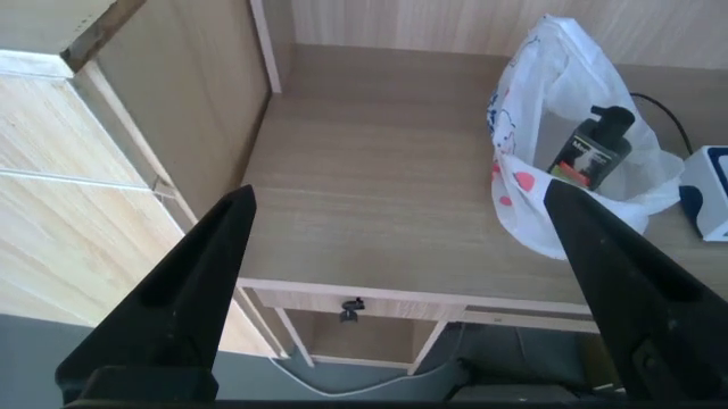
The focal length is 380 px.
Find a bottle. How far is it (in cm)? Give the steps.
Pixel: (595, 149)
Opposite edges: (575, 131), (618, 163)
Size in the image = √((618 - 575)² + (163 - 131)²) = 54 px
True size ≈ 5.8 cm
Depth = focal length · true size / size in the image = 380 · 5.8 / 54 = 40.8 cm
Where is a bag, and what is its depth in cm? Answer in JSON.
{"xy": [560, 78], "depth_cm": 55.1}
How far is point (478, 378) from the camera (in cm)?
100.3
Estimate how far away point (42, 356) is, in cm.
104.9
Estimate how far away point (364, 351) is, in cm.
93.5
